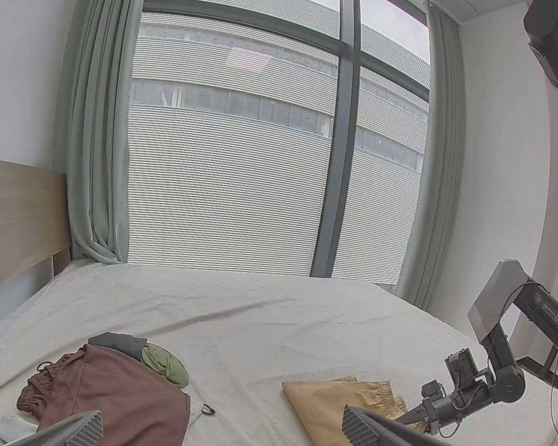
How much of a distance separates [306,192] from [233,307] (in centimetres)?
110.6

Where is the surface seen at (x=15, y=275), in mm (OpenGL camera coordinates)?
(-862, -125, -563)

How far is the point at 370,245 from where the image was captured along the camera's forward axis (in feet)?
6.55

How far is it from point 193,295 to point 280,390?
59.2 cm

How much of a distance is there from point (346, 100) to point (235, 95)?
0.76 metres

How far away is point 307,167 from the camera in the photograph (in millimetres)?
1824

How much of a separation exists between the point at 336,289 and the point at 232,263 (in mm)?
667

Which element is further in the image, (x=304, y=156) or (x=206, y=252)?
(x=304, y=156)

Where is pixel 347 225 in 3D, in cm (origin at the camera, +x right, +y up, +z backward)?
(48.6, -1.1, -188.7)

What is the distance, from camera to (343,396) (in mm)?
477

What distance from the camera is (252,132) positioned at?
1.63 metres

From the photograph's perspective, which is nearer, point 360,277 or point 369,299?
point 369,299

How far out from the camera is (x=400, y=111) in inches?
79.98

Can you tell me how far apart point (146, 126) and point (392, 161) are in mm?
1737

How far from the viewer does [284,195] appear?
1767mm

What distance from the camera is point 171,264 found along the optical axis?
145.3cm

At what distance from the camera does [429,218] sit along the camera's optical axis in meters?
2.01

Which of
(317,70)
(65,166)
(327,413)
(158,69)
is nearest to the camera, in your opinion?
(327,413)

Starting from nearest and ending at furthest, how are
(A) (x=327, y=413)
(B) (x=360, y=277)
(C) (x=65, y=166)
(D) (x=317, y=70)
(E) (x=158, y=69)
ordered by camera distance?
(A) (x=327, y=413) < (C) (x=65, y=166) < (E) (x=158, y=69) < (D) (x=317, y=70) < (B) (x=360, y=277)

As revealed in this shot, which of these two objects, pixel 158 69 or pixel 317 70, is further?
pixel 317 70

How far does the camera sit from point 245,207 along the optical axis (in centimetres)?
164.6

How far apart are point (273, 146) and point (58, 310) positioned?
1.49 metres

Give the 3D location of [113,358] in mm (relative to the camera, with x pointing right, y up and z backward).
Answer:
(-331, -267, -401)
